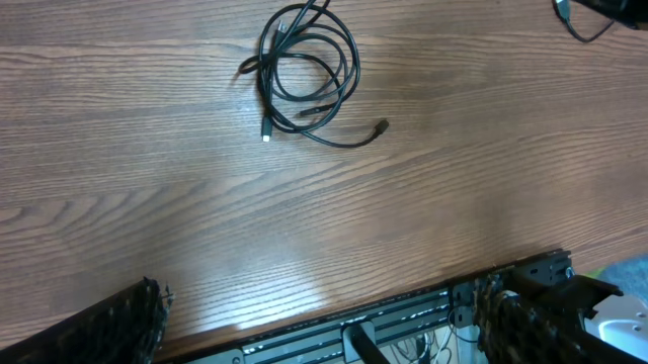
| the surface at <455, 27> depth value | 47.6 cm. |
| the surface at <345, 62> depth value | 42.0 cm. |
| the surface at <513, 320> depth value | 8.1 cm. |
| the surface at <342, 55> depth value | 38.1 cm. |
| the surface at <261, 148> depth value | 40.7 cm. |
